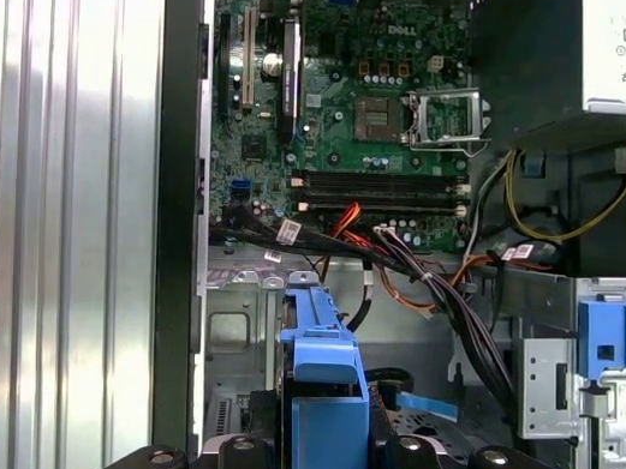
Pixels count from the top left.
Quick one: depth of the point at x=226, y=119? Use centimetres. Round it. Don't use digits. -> forty-one centimetres
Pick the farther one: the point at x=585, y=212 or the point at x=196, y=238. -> the point at x=585, y=212
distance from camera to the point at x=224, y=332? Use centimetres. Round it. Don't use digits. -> forty-two centimetres
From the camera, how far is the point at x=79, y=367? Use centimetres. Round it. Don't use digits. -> forty-one centimetres
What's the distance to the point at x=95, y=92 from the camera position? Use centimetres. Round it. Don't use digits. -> forty-one centimetres
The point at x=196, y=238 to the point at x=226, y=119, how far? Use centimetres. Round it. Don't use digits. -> eighteen centimetres
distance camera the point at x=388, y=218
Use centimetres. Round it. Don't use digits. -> forty-three centimetres
